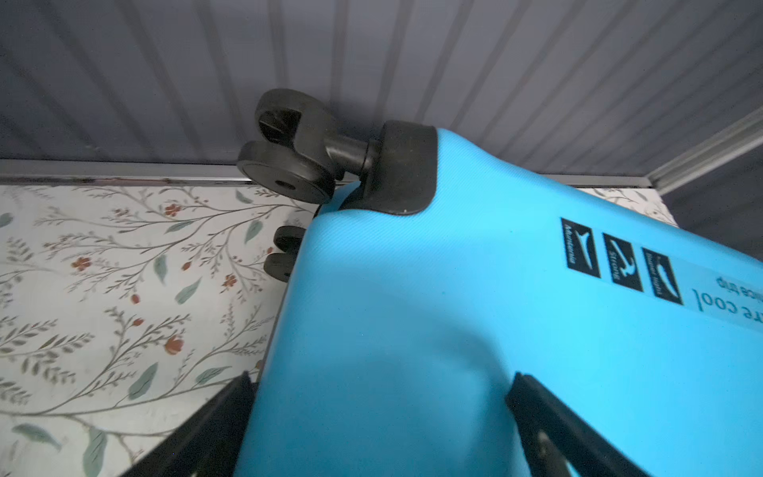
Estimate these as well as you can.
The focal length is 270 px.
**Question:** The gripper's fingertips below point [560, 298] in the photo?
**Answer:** yes

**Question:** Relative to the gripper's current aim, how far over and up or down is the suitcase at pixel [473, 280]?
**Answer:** 39 millimetres right, 23 millimetres up

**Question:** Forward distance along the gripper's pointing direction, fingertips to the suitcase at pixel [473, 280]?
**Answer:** 30 millimetres

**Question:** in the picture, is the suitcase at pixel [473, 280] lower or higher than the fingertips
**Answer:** higher

